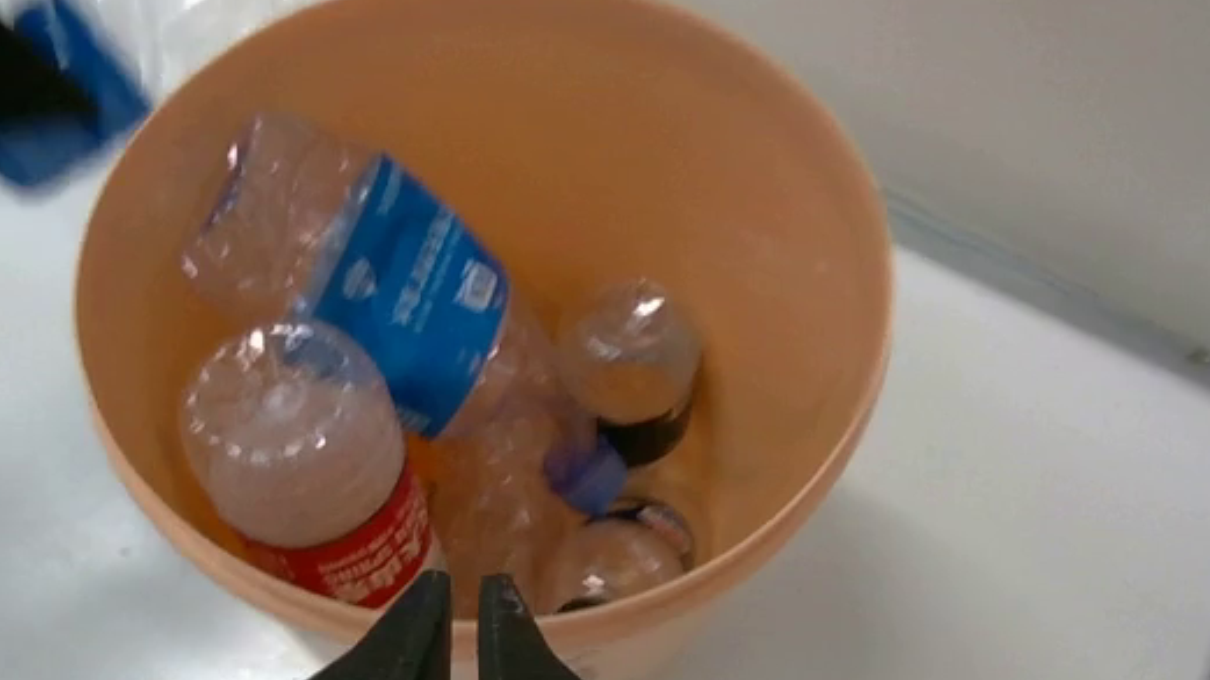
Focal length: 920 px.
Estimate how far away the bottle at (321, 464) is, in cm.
26.5
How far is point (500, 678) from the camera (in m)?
0.094
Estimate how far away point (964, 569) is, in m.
0.470
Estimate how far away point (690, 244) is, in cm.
36.1
